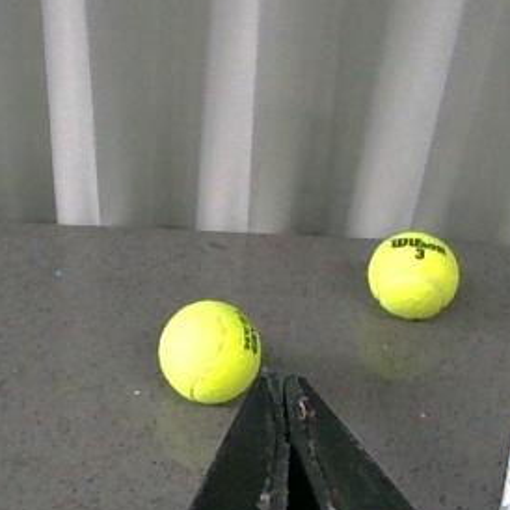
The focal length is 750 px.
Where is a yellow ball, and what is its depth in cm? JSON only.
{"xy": [211, 348], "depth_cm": 46.6}
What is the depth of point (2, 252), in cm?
64.9
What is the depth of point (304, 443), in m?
0.08
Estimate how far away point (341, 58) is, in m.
0.64
